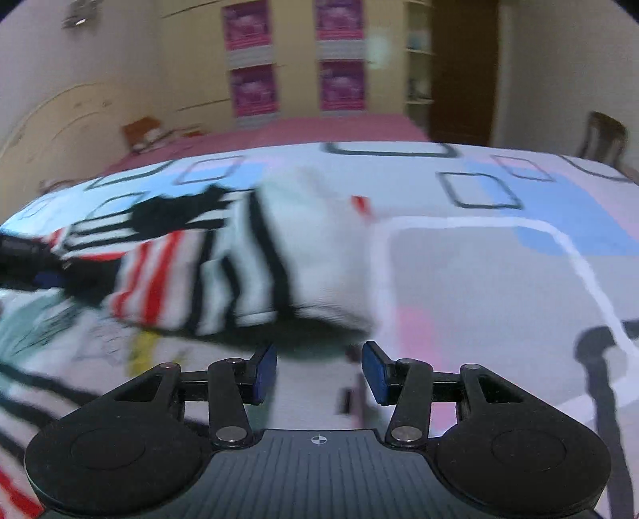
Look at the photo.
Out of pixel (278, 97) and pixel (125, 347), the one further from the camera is pixel (278, 97).
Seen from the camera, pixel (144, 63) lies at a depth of 1.57 m.
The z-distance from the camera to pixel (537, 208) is 0.32 m.
